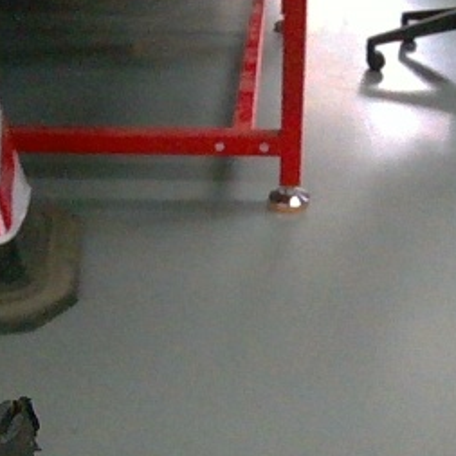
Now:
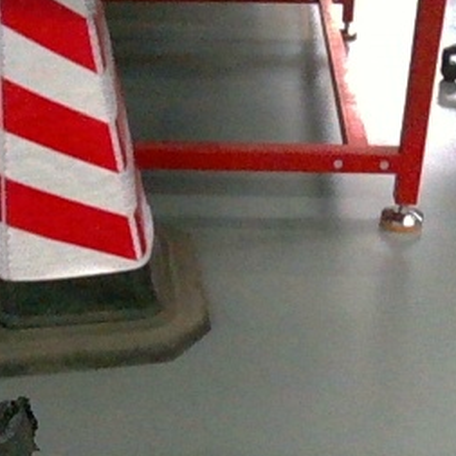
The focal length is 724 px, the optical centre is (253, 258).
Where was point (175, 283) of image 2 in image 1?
[49, 260]
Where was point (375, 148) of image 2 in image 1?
[257, 132]
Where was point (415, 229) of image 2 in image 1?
[301, 210]
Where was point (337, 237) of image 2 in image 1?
[223, 217]
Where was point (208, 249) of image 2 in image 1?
[95, 229]
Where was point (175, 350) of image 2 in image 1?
[37, 321]
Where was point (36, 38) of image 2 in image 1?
out of view
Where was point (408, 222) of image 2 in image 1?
[294, 203]
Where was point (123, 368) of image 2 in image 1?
out of view
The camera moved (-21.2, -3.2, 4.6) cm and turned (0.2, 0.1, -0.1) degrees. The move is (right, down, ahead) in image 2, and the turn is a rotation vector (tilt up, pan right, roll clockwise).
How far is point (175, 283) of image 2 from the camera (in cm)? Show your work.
In image 1: (49, 260)
Lens distortion: small
With the camera's turn undone = (49, 260) rotated by (-0.2, -0.1, 0.1) degrees = (48, 262)
Disparity in x = 48 - 175 = -127 px
Pixels from centre = 48 - 253 = -205 px
Depth = (focal length × move right - pixels from centre × move ahead) / disparity = (724 × (-21.2) - (-205) × 4.6) / (-127) = (-15348.8 - (-943)) / (-127) = -14405.8 / (-127) = 113.4 cm
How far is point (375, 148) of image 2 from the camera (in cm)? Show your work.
In image 1: (257, 132)
Lens distortion: small
With the camera's turn undone = (257, 132) rotated by (-0.2, -0.1, 0.1) degrees = (256, 135)
Disparity in x = 256 - 375 = -119 px
Pixels from centre = 256 - 253 = 3 px
Depth = (focal length × move right - pixels from centre × move ahead) / disparity = (724 × (-21.2) - 3 × 4.6) / (-119) = (-15348.8 - 13.8) / (-119) = -15362.6 / (-119) = 129.1 cm
